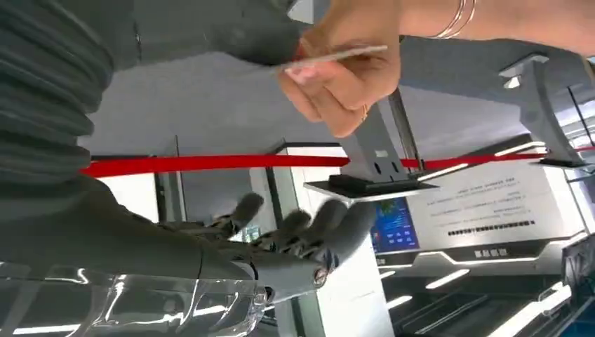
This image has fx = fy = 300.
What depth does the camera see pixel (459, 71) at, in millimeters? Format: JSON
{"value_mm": 2616}
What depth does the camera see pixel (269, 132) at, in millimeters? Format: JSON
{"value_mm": 3091}
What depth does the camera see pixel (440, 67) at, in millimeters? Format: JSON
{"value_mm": 2485}
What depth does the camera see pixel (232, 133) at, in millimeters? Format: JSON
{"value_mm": 2927}
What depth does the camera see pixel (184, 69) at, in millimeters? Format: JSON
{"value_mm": 1835}
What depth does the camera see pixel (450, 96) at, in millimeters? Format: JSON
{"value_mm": 3170}
